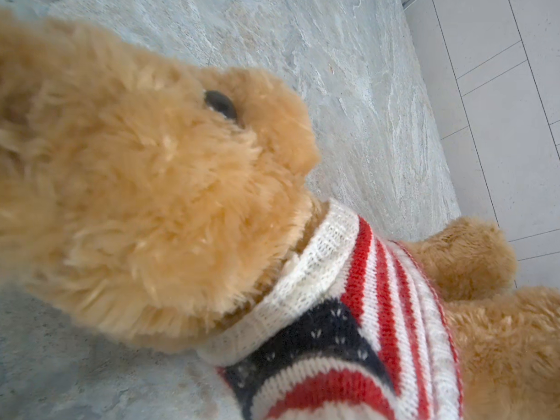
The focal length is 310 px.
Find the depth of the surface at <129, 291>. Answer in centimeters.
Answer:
8.2 centimeters
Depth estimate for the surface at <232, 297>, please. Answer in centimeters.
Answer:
9.3 centimeters
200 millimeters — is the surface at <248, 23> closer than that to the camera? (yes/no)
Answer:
no
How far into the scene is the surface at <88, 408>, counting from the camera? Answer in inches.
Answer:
5.5 inches
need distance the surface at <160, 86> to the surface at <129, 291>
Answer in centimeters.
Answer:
5.3 centimeters
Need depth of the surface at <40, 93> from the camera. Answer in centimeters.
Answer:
8.3 centimeters
